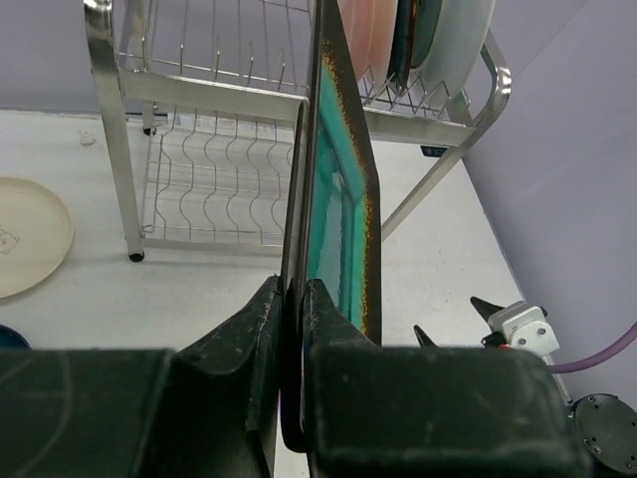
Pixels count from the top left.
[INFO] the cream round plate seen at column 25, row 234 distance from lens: 58.2 cm.
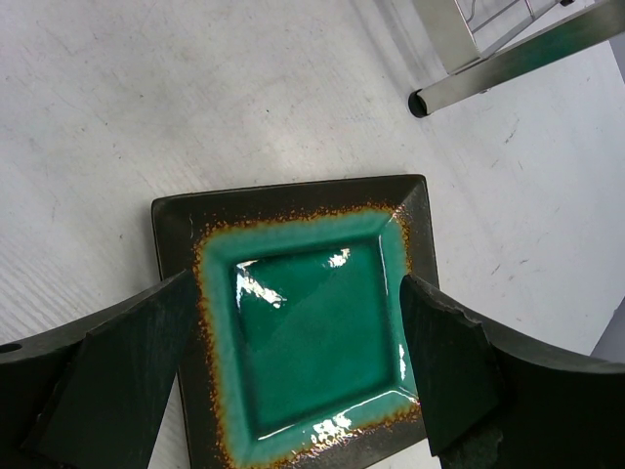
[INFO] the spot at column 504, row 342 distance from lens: 8.2 cm.
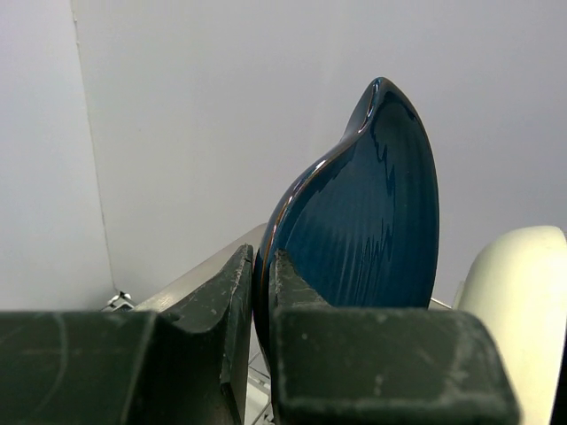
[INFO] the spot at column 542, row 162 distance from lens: 30.5 cm.
